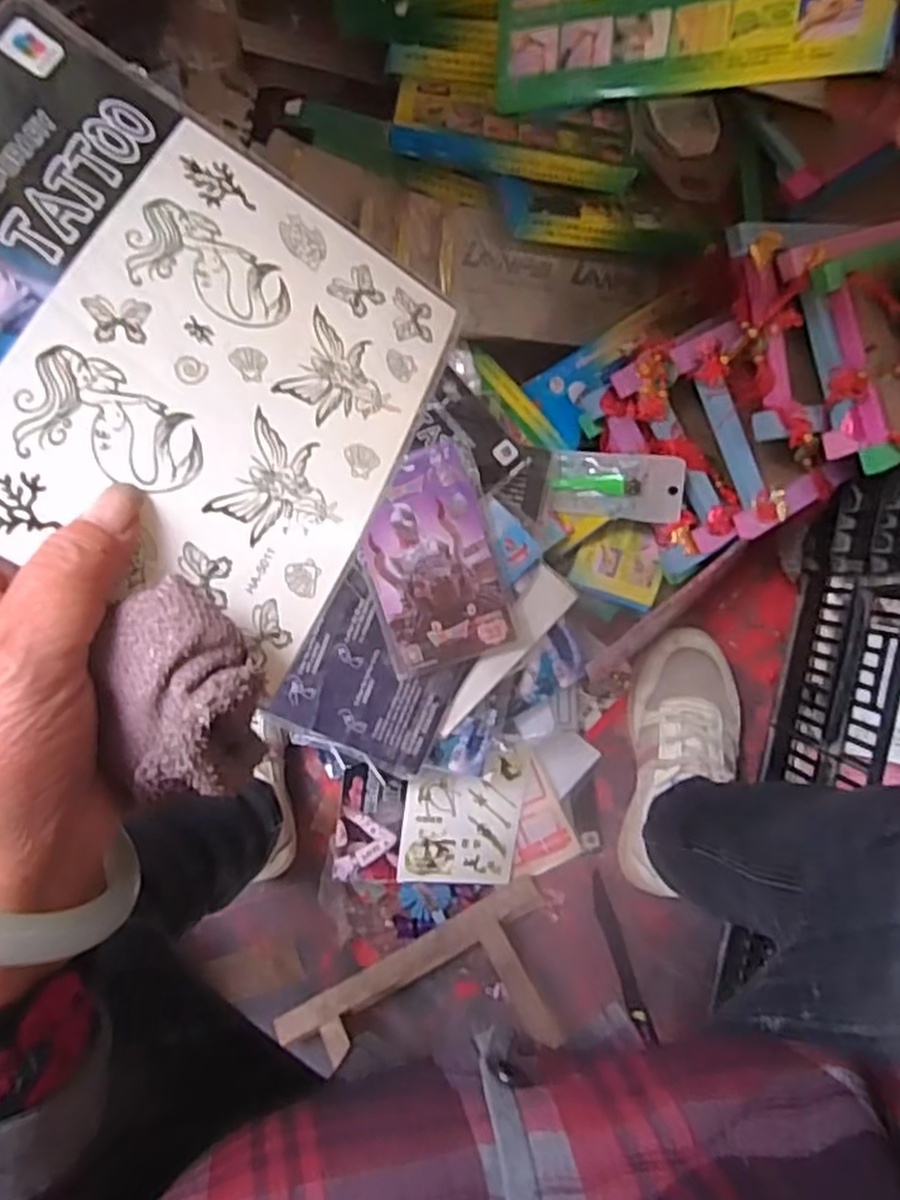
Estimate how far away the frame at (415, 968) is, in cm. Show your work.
Endpoints: (273, 1034), (544, 997)
Physical size ≈ 24.9 cm
Size in the image = √((544 − 273)² + (1034 − 997)²) = 274 px
Focal length ≈ 770 px
Distance = focal length × physical size / size in the image = 770 × 24.9 / 274 = 70.0 cm
